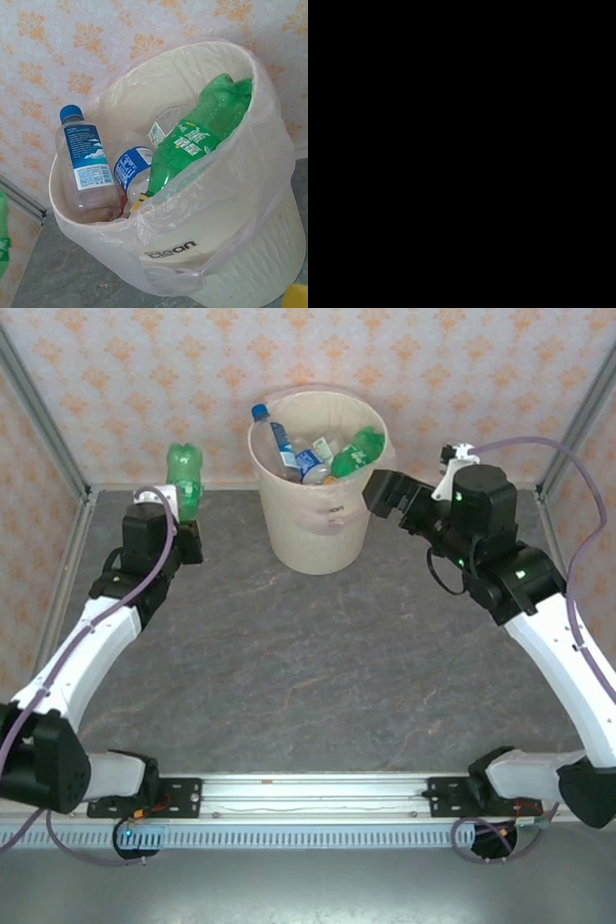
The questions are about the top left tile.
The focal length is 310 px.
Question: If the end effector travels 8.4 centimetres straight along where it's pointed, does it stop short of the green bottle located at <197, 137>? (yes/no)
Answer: Yes.

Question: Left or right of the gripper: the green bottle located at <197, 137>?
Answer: Right.

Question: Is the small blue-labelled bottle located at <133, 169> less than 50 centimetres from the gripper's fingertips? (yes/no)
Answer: Yes.

